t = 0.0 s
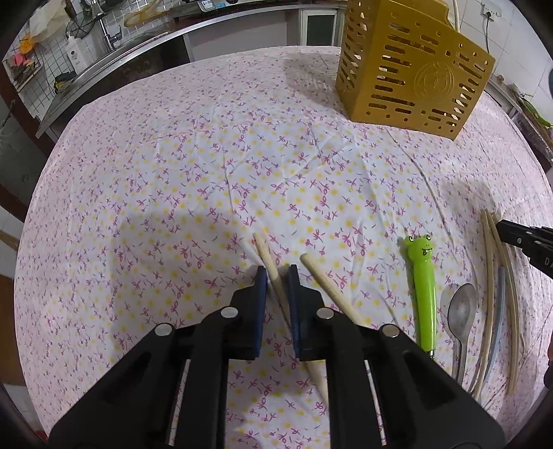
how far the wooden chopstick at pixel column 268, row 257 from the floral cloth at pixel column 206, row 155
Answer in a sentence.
The direct distance between the wooden chopstick at pixel column 268, row 257 and the floral cloth at pixel column 206, row 155 works out to 0.098 meters.
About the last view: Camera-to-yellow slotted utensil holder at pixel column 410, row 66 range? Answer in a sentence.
Looking through the camera, the yellow slotted utensil holder at pixel column 410, row 66 is about 0.118 meters away.
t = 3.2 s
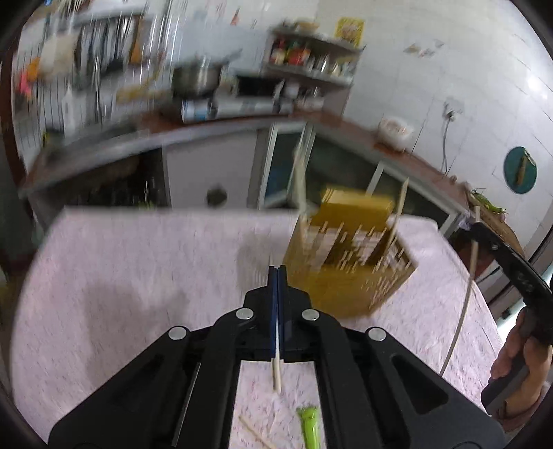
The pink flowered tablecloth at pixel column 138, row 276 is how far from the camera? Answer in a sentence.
Seen from the camera, the pink flowered tablecloth at pixel column 138, row 276 lies at a depth of 0.265 meters.
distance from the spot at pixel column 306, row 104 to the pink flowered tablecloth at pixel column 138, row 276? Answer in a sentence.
The distance separating the spot at pixel column 306, row 104 and the pink flowered tablecloth at pixel column 138, row 276 is roughly 1.686 meters.
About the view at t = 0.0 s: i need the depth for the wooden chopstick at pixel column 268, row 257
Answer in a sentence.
The wooden chopstick at pixel column 268, row 257 appears at a camera distance of 0.127 meters.
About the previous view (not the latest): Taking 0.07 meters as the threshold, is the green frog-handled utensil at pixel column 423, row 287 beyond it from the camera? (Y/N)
Y
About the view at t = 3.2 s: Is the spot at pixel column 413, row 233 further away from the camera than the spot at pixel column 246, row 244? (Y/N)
Y
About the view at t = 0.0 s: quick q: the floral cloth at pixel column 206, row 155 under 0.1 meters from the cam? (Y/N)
N
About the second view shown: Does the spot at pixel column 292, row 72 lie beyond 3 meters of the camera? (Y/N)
N
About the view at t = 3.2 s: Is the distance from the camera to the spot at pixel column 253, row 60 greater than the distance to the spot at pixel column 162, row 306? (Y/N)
Y
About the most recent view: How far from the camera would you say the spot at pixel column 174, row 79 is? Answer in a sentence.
Seen from the camera, the spot at pixel column 174, row 79 lies at a depth of 0.752 meters.
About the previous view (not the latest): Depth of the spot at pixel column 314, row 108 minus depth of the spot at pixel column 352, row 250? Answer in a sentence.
From the viewpoint, the spot at pixel column 314, row 108 is farther than the spot at pixel column 352, row 250 by approximately 0.059 meters.
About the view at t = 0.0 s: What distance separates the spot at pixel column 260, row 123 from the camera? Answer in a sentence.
Measured from the camera, the spot at pixel column 260, row 123 is 0.177 meters away.
